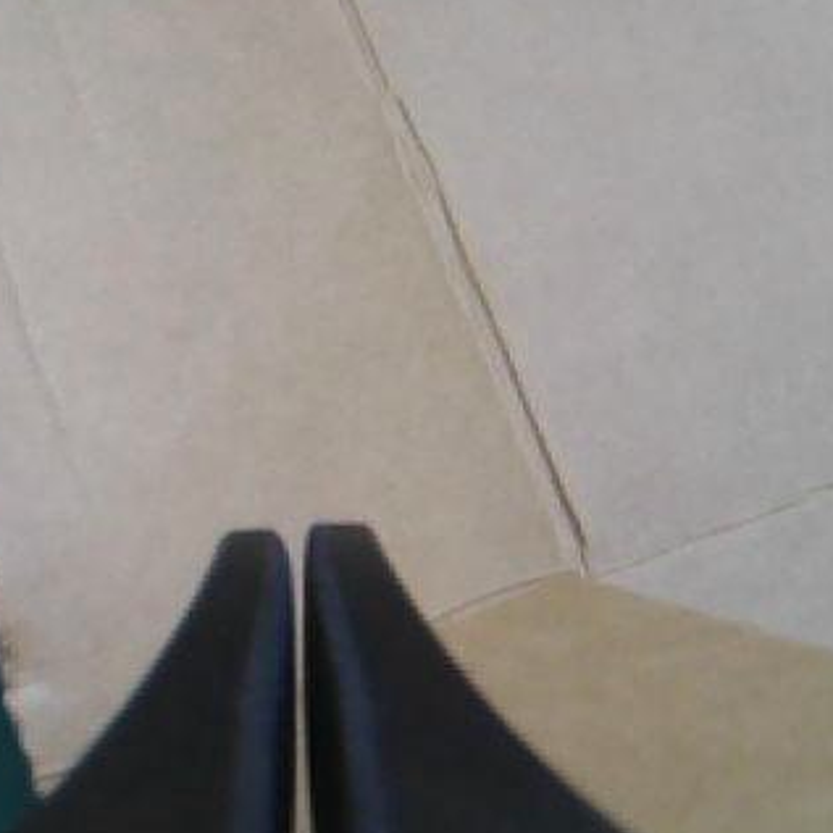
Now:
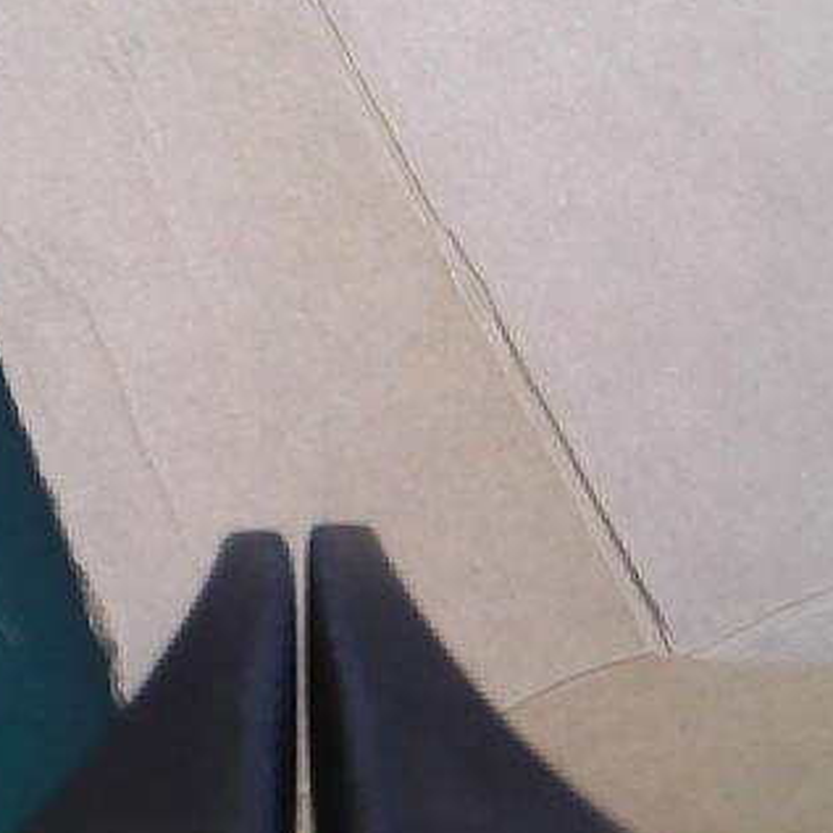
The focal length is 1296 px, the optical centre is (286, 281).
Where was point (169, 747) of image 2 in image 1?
on the gripper
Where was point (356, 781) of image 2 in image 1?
on the gripper
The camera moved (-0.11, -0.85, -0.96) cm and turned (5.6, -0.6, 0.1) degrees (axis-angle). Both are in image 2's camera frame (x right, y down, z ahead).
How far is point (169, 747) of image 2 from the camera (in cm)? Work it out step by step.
Match in image 1: it moves with the camera, so can't triangulate
Depth ~ 8.1 cm
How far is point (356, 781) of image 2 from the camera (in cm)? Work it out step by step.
Match in image 1: it moves with the camera, so can't triangulate
Depth ~ 7.6 cm
